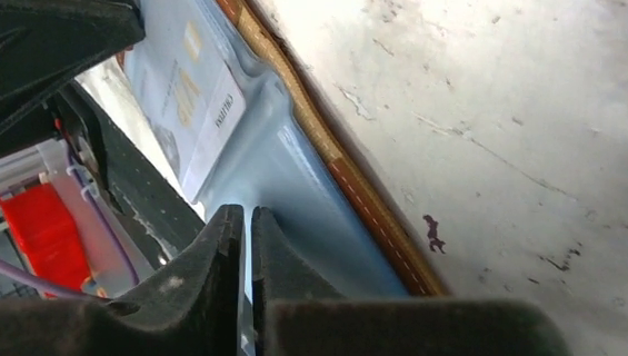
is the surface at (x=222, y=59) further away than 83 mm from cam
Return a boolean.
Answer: True
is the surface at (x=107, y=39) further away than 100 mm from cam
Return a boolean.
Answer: True
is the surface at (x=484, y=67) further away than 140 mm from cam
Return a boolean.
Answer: False
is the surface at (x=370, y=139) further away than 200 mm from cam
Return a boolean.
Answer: False
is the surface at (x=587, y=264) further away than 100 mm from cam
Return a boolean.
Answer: False
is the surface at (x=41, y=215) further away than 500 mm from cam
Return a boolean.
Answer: True
